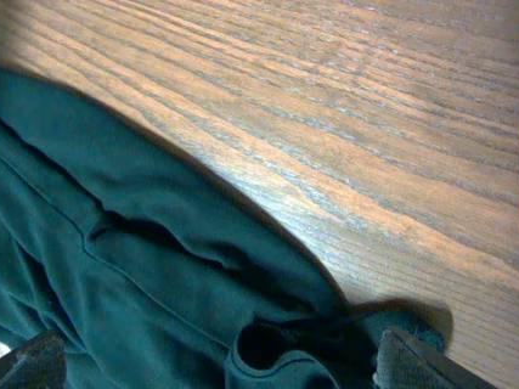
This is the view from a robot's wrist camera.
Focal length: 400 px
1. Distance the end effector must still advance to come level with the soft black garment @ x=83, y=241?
19.1 centimeters from the fingertips.
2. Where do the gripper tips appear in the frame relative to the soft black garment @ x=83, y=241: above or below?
In the frame, the gripper tips are below the soft black garment @ x=83, y=241.
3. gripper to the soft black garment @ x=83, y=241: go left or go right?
Looks like left.
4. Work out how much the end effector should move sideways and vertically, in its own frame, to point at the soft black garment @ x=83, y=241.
You'd move 10.4 centimeters to the left and 6.9 centimeters down.
